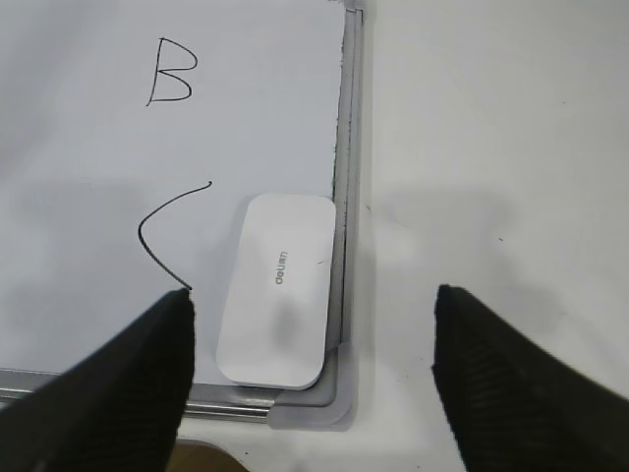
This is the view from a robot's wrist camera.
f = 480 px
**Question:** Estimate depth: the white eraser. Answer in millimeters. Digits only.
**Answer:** 284

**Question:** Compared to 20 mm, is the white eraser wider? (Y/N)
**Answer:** Y.

